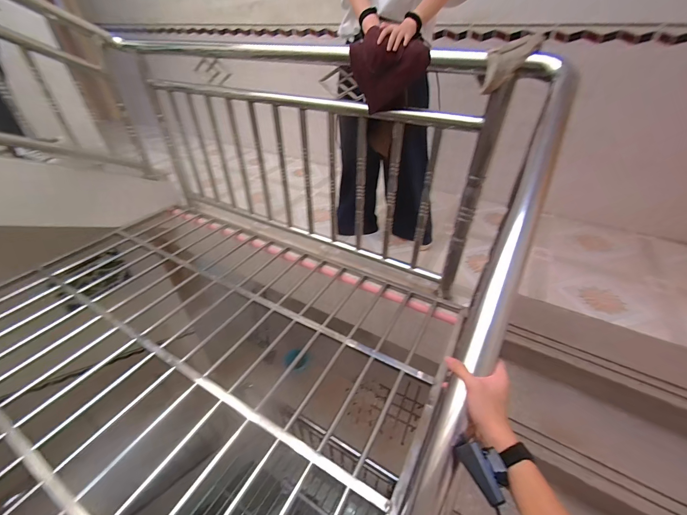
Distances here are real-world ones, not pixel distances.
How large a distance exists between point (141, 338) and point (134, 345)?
2.9cm

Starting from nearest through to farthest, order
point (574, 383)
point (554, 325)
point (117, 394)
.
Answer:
1. point (117, 394)
2. point (574, 383)
3. point (554, 325)

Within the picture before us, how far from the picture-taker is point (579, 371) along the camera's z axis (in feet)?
3.53

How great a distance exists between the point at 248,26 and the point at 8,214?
6.255 ft

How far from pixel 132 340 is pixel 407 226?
131.6cm

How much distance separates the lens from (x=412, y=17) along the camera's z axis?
0.92 meters

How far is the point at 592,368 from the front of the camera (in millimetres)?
1063

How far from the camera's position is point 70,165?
1.55m

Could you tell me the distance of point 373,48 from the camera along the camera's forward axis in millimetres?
910

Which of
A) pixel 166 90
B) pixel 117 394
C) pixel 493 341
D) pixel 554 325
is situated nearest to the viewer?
pixel 493 341

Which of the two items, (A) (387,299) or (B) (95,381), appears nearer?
(B) (95,381)

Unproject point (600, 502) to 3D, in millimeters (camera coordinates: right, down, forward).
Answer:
(788, 751, 925)

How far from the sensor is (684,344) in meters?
1.13

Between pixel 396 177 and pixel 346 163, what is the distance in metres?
0.40

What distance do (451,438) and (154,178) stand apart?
208.1 centimetres

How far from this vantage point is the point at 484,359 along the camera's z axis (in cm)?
50.3

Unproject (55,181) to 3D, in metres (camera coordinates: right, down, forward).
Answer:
(-1.430, -0.378, 1.499)

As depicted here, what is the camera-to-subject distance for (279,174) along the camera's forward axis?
57.21 inches

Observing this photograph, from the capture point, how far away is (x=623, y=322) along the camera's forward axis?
3.992 ft

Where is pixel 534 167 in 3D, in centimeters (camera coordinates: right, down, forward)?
(39.9, -18.8, 63.3)

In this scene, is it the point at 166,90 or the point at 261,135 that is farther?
the point at 166,90

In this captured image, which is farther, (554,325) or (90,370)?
(554,325)

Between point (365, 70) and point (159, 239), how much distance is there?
5.024 feet
